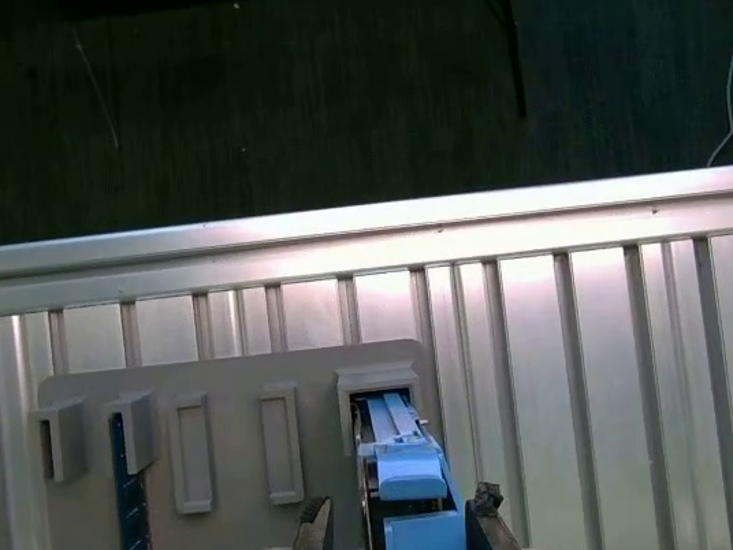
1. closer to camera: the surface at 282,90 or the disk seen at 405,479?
The disk seen at 405,479.
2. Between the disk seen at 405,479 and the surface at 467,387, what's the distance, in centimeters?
16.3 cm.
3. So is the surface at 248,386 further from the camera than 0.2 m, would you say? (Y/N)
Y.
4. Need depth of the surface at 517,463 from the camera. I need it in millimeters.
289 mm.
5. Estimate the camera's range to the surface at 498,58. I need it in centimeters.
114.5 cm.
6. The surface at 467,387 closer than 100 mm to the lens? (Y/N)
N.
